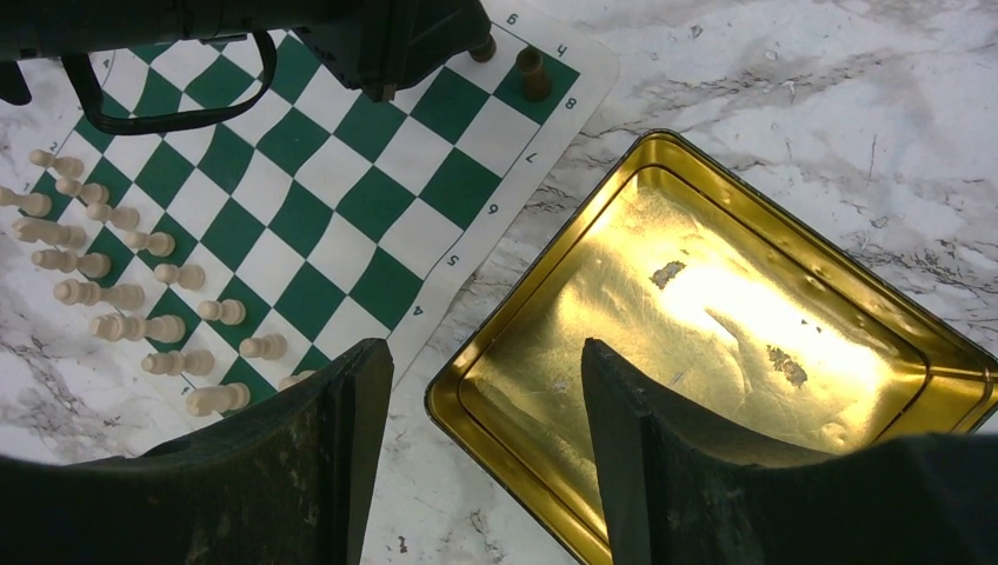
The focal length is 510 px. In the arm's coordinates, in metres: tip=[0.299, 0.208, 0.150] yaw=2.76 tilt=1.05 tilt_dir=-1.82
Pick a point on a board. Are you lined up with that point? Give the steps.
Board: at (338, 200)
Spot straight below the gripper: (547, 359)
Error right in the picture ~ -0.128 m
Error up in the picture ~ 0.098 m
Picture right, in the arm's axes = (cos(yaw), sin(yaw)) = (cos(2.76), sin(2.76)) = (-0.928, 0.372)
Picture up, in the arm's axes = (-sin(yaw), cos(yaw)) = (-0.372, -0.928)
Move = error right * picture right + error up * picture up = -0.128 * (-0.928, 0.372) + 0.098 * (-0.372, -0.928) = (0.082, -0.139) m
Target = tip + move = (0.299, 0.208) + (0.082, -0.139) = (0.381, 0.069) m
Distance to move = sqrt(0.082**2 + (-0.139)**2) = 0.161 m
Lined up (within 0.02 m)? 0.161 >= 0.02, so no
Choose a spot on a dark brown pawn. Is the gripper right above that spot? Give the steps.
Dark brown pawn: at (529, 59)
Spot straight below the gripper: (547, 359)
Error right in the picture ~ -0.001 m
Error up in the picture ~ 0.154 m
Picture right, in the arm's axes = (cos(yaw), sin(yaw)) = (cos(2.76), sin(2.76)) = (-0.928, 0.372)
Picture up, in the arm's axes = (-sin(yaw), cos(yaw)) = (-0.372, -0.928)
Move = error right * picture right + error up * picture up = -0.001 * (-0.928, 0.372) + 0.154 * (-0.372, -0.928) = (-0.056, -0.143) m
Target = tip + move = (0.299, 0.208) + (-0.056, -0.143) = (0.243, 0.065) m
Distance to move = sqrt((-0.056)**2 + (-0.143)**2) = 0.154 m
Lined up (within 0.02 m)? 0.154 >= 0.02, so no
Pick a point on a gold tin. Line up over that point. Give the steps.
Gold tin: at (684, 273)
Spot straight below the gripper: (547, 359)
Error right in the picture ~ 0.071 m
Error up in the picture ~ 0.043 m
Picture right, in the arm's axes = (cos(yaw), sin(yaw)) = (cos(2.76), sin(2.76)) = (-0.928, 0.372)
Picture up, in the arm's axes = (-sin(yaw), cos(yaw)) = (-0.372, -0.928)
Move = error right * picture right + error up * picture up = 0.071 * (-0.928, 0.372) + 0.043 * (-0.372, -0.928) = (-0.082, -0.013) m
Target = tip + move = (0.299, 0.208) + (-0.082, -0.013) = (0.217, 0.195) m
Distance to move = sqrt((-0.082)**2 + (-0.013)**2) = 0.083 m
Already lined up (within 0.02 m)? 0.083 >= 0.02, so no
